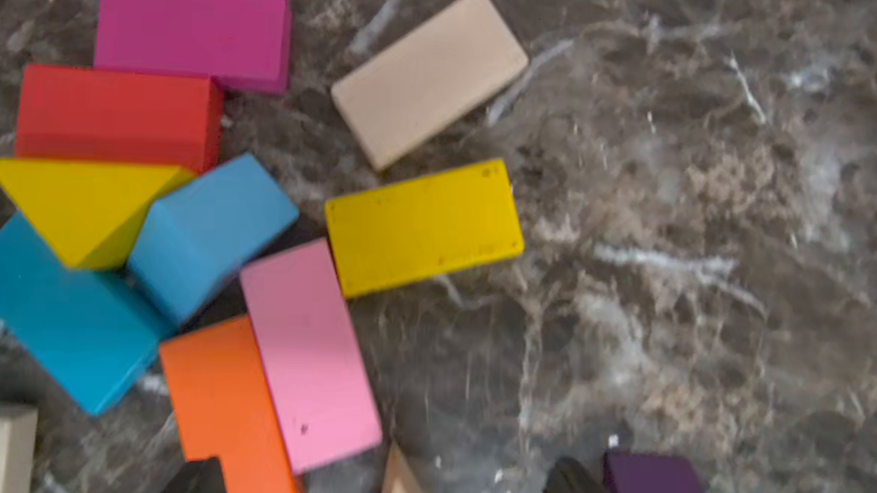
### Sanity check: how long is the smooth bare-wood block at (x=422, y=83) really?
About 60 millimeters

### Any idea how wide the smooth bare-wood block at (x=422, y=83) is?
About 30 millimeters

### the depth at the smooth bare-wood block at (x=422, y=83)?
About 164 millimeters

